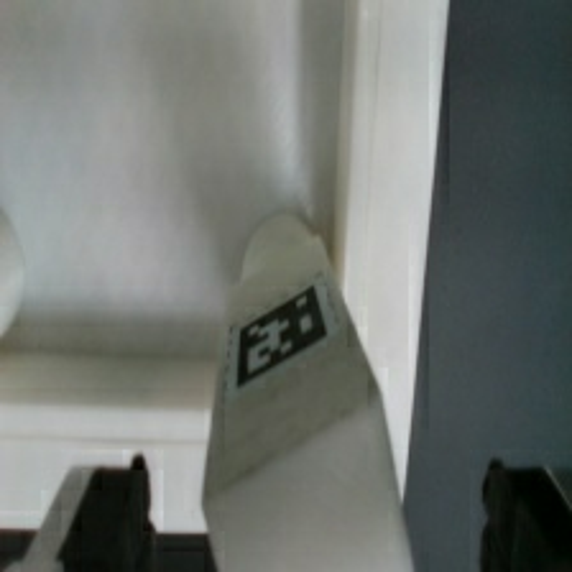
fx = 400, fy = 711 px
Camera distance of the leg at pixel column 287, row 384? Reply in plain English.
The z-distance from the camera to the leg at pixel column 287, row 384 is 7.7 cm.
Camera distance of pixel column 248, row 31? Reply in plain English.
The z-distance from the camera to pixel column 248, row 31 is 14.2 cm.
Camera distance of pixel column 39, row 210? Reply in plain English.
The z-distance from the camera to pixel column 39, row 210 is 14.8 cm.
Camera distance of pixel column 187, row 476? Reply in plain English.
The z-distance from the camera to pixel column 187, row 476 is 14.4 cm.
Camera distance of pixel column 131, row 67? Reply in plain English.
The z-distance from the camera to pixel column 131, row 67 is 14.2 cm.
